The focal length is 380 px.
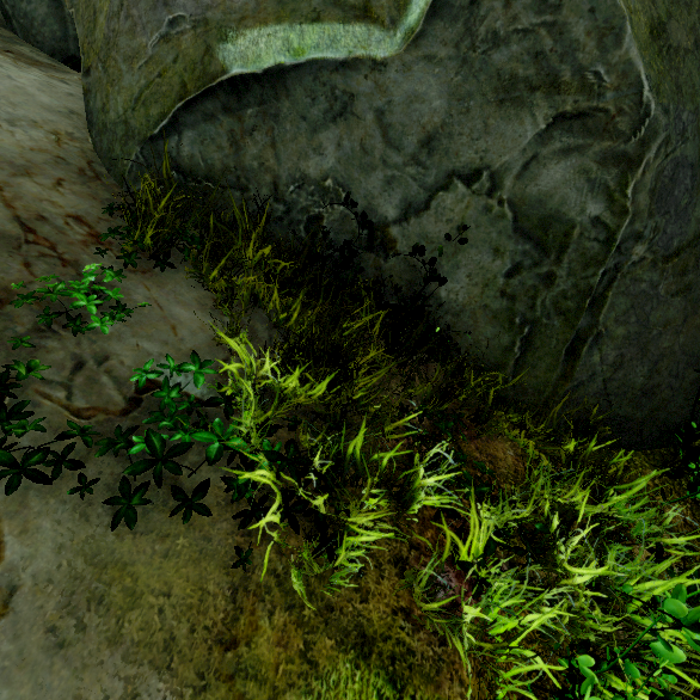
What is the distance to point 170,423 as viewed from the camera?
1.76 m

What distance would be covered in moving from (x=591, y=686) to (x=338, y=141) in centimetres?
314

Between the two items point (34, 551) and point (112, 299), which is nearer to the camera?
point (34, 551)

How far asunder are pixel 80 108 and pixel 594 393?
4.62m

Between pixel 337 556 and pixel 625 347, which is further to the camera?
pixel 625 347

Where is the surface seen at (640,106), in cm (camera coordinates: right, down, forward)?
(164, -137, 208)

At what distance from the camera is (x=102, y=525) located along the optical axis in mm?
1507

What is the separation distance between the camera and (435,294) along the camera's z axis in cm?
284

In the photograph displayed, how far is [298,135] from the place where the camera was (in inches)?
106

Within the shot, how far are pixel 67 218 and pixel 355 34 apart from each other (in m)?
2.10

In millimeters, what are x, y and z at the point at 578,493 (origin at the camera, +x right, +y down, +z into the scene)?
(1226, 768, 2036)

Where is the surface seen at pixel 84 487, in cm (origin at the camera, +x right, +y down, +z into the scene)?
(-102, 53, 151)

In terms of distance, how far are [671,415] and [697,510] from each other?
2.25ft

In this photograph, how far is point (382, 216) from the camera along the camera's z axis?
2.82m

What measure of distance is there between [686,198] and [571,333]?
1209mm

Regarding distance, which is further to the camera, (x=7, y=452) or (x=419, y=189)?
(x=419, y=189)

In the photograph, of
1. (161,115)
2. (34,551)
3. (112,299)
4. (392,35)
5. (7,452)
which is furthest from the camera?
(161,115)

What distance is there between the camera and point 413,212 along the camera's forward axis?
107 inches

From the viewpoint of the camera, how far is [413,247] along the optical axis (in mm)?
2600

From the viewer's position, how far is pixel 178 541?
1.57m

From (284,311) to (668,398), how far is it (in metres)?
2.91

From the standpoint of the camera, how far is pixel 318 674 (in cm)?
146

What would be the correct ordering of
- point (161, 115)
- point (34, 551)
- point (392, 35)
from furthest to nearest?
1. point (161, 115)
2. point (392, 35)
3. point (34, 551)
